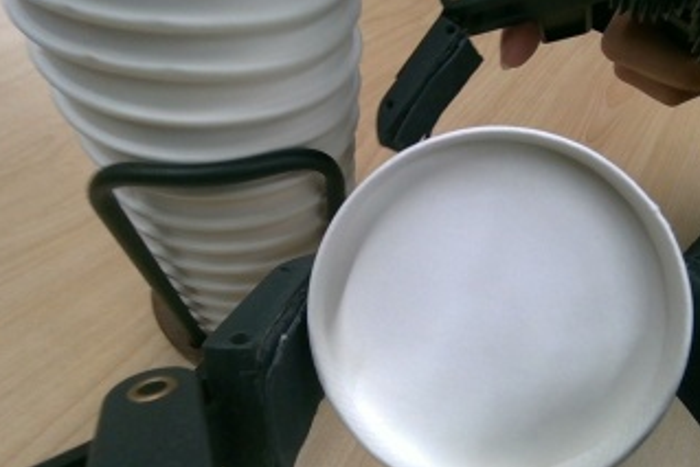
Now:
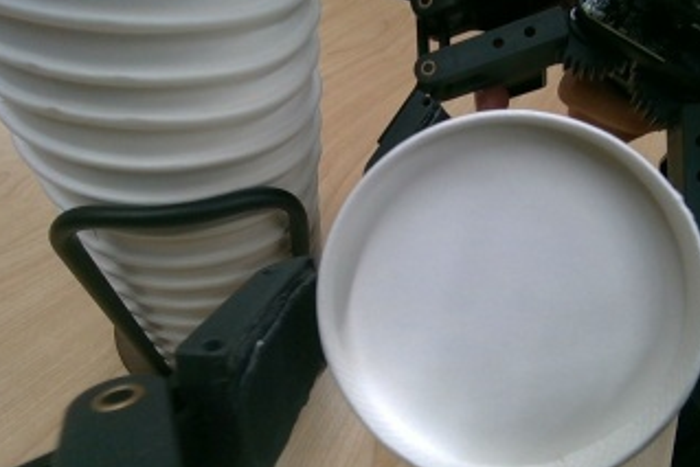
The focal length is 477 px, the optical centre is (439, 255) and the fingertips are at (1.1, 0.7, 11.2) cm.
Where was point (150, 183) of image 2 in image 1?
[186, 139]
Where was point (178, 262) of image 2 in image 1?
[215, 224]
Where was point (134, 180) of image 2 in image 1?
[171, 136]
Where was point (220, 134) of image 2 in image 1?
[258, 89]
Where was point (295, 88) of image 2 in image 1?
[336, 42]
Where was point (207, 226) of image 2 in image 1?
[243, 188]
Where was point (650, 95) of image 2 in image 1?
out of view
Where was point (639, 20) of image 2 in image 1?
out of view
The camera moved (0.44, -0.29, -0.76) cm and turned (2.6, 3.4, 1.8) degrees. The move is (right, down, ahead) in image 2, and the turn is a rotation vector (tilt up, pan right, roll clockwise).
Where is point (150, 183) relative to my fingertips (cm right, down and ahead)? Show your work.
In image 1: (186, 139)
Lens distortion: small
Without the rotation = (186, 139) rotated by (-2.6, -3.4, -1.8) degrees = (148, 167)
Shift in y = 167 − 183 = -16 px
Pixels from centre = 167 − 255 = -88 px
Depth = (focal length × move down − pixels from centre × move ahead) / shift = (477 × (-0.29) − (-88) × (-0.76)) / (-16) = (-138.33 − 66.88) / (-16) = -205.21 / (-16) = 12.8 cm
Right of the camera = (x − centre x) × depth / focal length = (150 − 439) × 12.8 / 477 = -7.8 cm
Down from the camera = (y − centre y) × depth / focal length = (183 − 255) × 12.8 / 477 = -1.9 cm
From the fingertips = (right, down, depth) − fingertips = (-7.8, -1.9, 12.8) − (1.1, 0.7, 11.2) = (-8.9, -2.6, 1.6) cm
Is that point where the fingertips would close? no
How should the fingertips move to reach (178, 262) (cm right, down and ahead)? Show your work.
In image 1: (215, 224)
Lens distortion: small
Without the rotation = (215, 224) rotated by (-2.6, -3.4, -1.8) degrees = (179, 253)
Shift in y = 253 − 262 = -9 px, too small to triangulate
Depth by eye ≈ 14.9 cm
Right of the camera = (x − centre x) × depth / focal length = (178 − 439) × 14.9 / 477 = -8.2 cm
Down from the camera = (y − centre y) × depth / focal length = (262 − 255) × 14.9 / 477 = 0.2 cm
From the fingertips = (right, down, depth) − fingertips = (-8.2, 0.2, 14.9) − (1.1, 0.7, 11.2) = (-9.3, -0.5, 3.7) cm
Is that point where the fingertips would close? no
